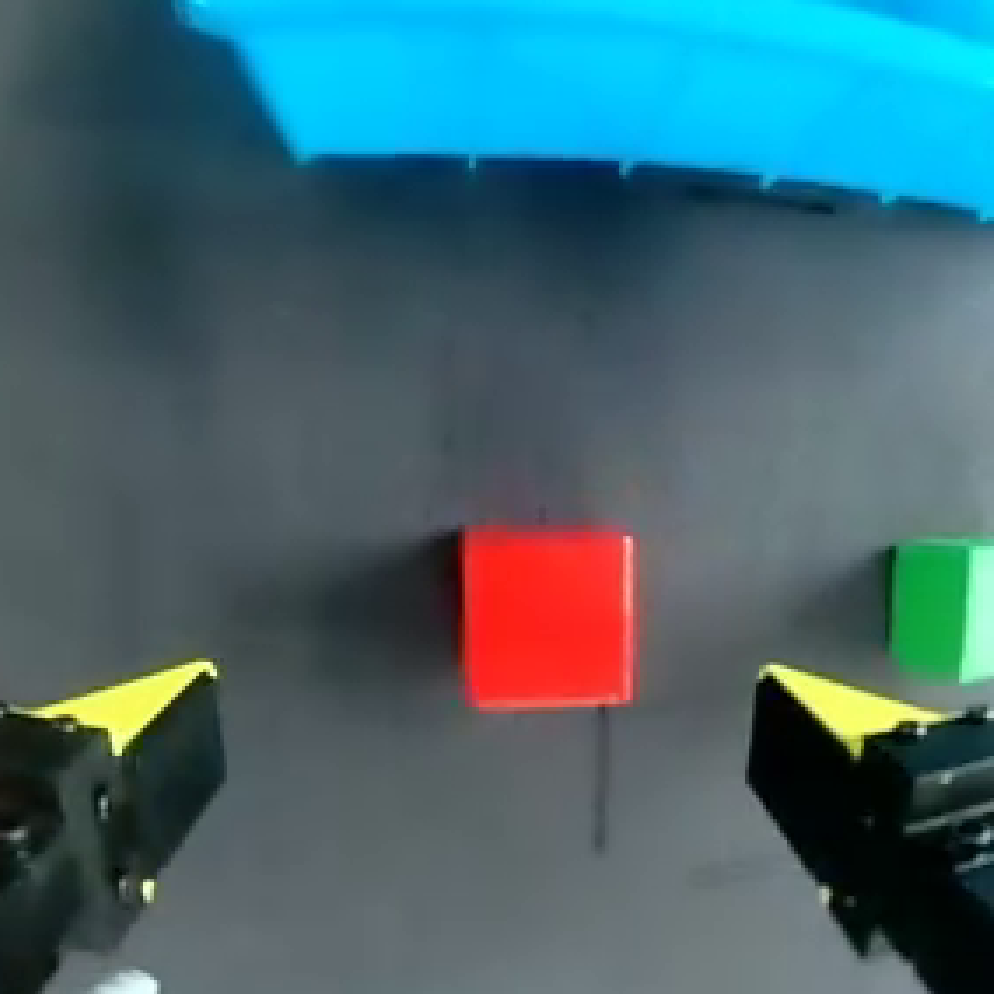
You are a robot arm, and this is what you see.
<question>For someone standing across from the camera and looking straight back at it, is the green cube at x=978, y=610 to the right or left of the red cube at x=551, y=617?</question>
<answer>left</answer>
<question>Where would you grab the green cube at x=978, y=610, its right or left side, to pull it in toward the middle of the image?</question>
<answer>left</answer>
